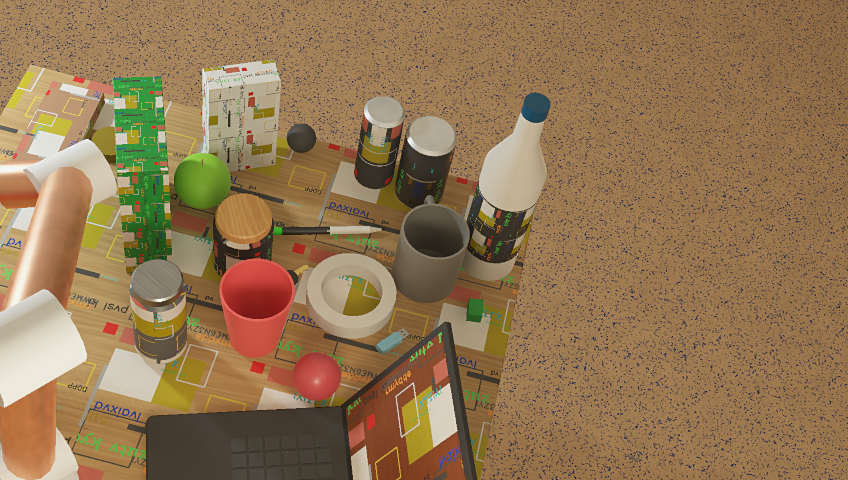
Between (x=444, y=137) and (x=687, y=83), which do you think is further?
(x=687, y=83)

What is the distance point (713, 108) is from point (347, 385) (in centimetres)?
193.5

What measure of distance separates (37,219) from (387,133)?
51.9 centimetres

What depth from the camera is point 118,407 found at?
1.357 m

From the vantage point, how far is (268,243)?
1.431m

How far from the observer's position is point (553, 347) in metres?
2.582

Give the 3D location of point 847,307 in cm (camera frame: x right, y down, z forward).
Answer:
(98.6, 15.7, 276.6)

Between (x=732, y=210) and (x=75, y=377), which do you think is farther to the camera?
(x=732, y=210)

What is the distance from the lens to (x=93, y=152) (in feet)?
4.034

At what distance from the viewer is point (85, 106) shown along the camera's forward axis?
1578 mm

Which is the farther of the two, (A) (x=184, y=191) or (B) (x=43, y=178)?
(A) (x=184, y=191)

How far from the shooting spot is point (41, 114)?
155.9 centimetres

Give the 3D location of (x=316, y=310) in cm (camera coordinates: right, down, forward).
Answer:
(-13.1, 8.6, 144.3)

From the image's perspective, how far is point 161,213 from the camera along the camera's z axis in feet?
4.514

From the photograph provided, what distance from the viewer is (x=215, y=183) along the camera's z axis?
149.2 centimetres

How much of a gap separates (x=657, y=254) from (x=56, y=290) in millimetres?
1982

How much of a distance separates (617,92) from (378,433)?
6.341ft
